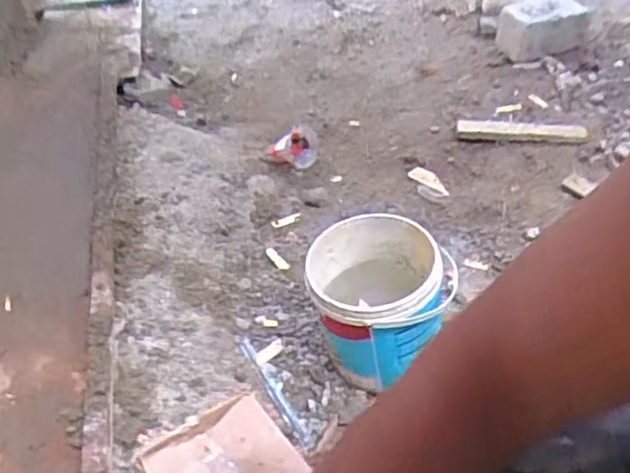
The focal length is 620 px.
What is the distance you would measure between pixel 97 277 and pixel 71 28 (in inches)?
44.48

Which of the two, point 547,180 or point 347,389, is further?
point 547,180

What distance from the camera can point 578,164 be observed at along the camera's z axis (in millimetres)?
1234

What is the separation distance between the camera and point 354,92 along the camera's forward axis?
150.4cm

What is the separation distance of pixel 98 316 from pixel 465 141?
83.0 centimetres

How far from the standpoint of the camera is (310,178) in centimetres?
125.4

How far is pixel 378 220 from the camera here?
886 mm

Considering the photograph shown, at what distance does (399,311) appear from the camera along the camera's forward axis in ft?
2.512

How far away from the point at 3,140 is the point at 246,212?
1.672 ft

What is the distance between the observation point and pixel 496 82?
153.2 centimetres

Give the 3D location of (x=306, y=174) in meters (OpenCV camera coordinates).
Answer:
(-0.017, -0.126, 1.264)

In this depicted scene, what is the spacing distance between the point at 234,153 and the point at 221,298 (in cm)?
37.6

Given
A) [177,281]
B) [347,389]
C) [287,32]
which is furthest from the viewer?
[287,32]

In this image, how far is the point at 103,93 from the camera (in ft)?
4.371

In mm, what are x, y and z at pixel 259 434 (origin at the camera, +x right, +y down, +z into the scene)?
(-60, 213, 670)

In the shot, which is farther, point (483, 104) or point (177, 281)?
point (483, 104)

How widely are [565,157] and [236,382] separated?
0.815 metres

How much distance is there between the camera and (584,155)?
125.2cm

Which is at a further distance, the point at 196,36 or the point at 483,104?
the point at 196,36

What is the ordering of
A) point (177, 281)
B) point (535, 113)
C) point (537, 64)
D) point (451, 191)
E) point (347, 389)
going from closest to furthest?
point (347, 389) < point (177, 281) < point (451, 191) < point (535, 113) < point (537, 64)

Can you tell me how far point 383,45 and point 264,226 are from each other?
0.863 m

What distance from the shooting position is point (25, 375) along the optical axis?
83.9cm

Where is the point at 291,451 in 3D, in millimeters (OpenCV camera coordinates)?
(-25, 228, 661)
